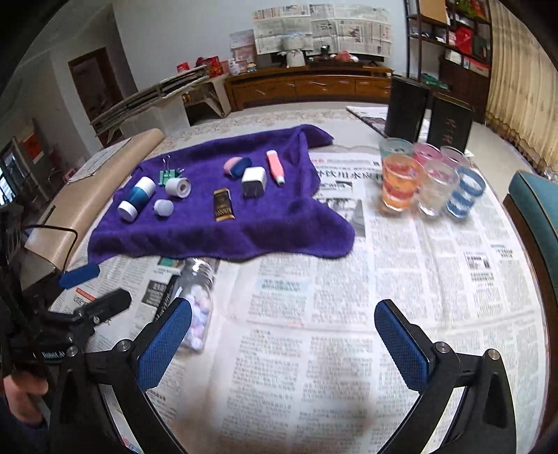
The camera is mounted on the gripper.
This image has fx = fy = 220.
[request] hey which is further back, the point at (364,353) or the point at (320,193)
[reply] Farther: the point at (320,193)
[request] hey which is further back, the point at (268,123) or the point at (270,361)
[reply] Farther: the point at (268,123)
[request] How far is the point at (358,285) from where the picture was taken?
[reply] 17.7cm from the camera.
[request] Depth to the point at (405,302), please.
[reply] I'd estimate 15.9cm.
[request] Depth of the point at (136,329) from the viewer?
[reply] The depth is 17.4cm.
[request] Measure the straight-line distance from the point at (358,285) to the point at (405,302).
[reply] Around 4.6cm.
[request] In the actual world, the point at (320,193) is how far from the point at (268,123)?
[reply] Roughly 28.4cm.
